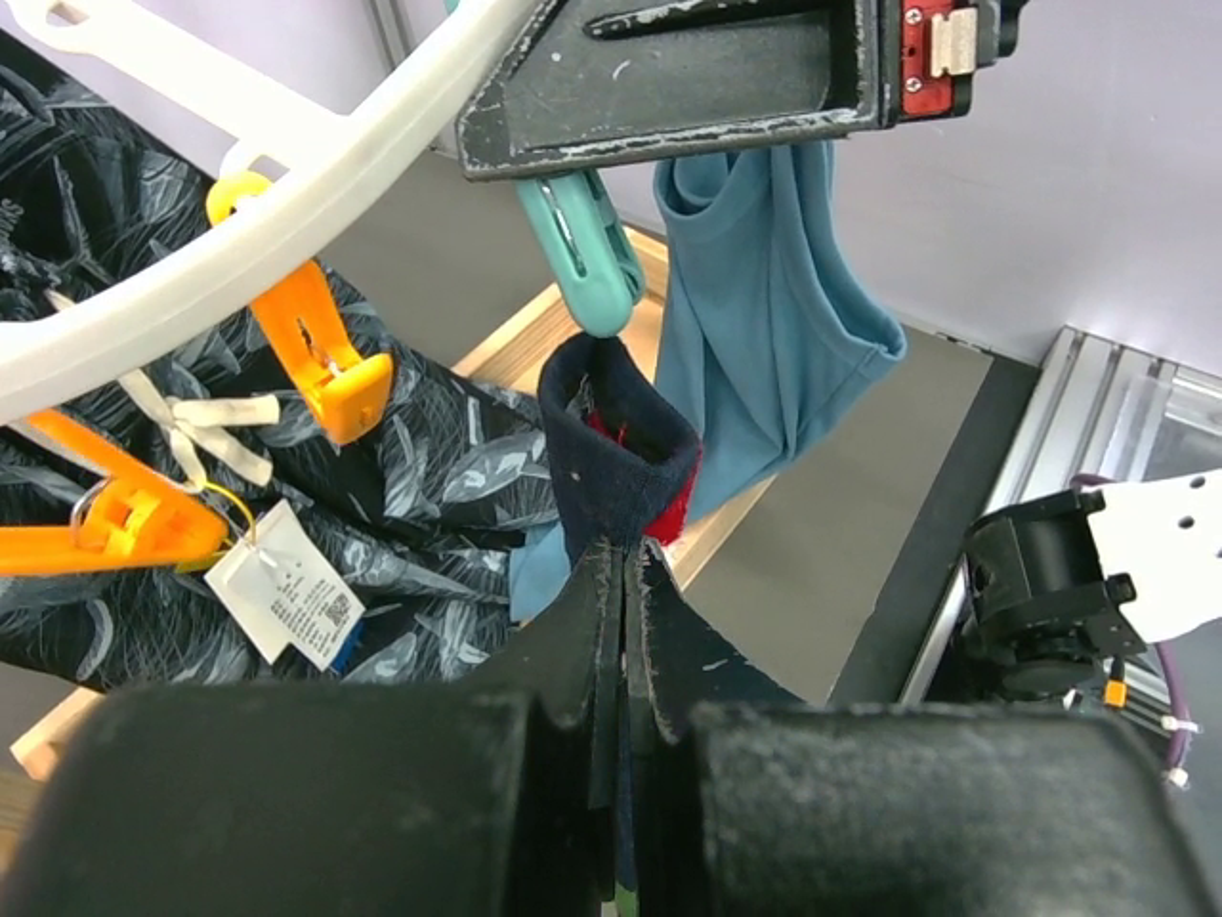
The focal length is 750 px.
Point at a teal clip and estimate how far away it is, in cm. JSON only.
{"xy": [583, 239], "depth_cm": 15.4}
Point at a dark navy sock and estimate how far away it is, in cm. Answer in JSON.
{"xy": [608, 444], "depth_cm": 14.5}
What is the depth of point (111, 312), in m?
0.119
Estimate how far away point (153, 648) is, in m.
0.352
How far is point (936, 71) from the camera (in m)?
0.119
